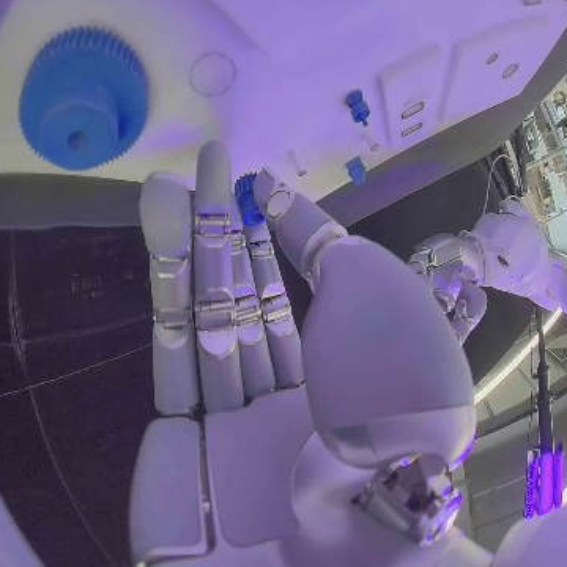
Depth of the spot at pixel (325, 74) from the viewer? I need it in cm. Format: JSON
Answer: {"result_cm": 10.0}
I'd like to know the distance between the spot at pixel (287, 107) and the spot at pixel (451, 148). I need it in cm. Format: JSON
Answer: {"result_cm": 36.2}
Which object lies further away from the lens, the spot at pixel (451, 148) or the spot at pixel (356, 93)? Format: JSON
Answer: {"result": "spot at pixel (451, 148)"}
Q: distance between the spot at pixel (344, 210) and the spot at pixel (352, 70)? I need it in cm. Format: JSON
Answer: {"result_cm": 35.8}
Measure the spot at pixel (356, 93) to the spot at pixel (378, 88), straight line. I need it in cm. Format: JSON
Answer: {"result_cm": 2.1}
